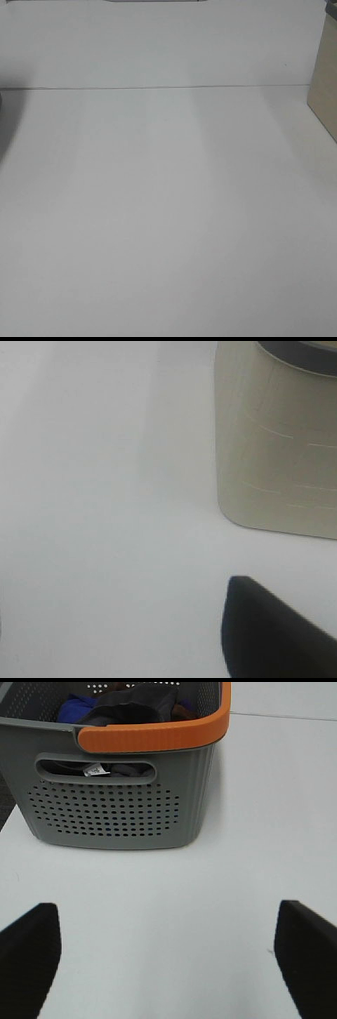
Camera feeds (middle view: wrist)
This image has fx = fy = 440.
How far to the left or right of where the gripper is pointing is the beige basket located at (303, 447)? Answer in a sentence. Measured sideways from the fingers, the position of the beige basket located at (303, 447) is 154 millimeters right.
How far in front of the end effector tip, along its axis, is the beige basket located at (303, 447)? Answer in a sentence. In the gripper's forward direction, the gap from the tips to the beige basket located at (303, 447) measures 228 millimeters.
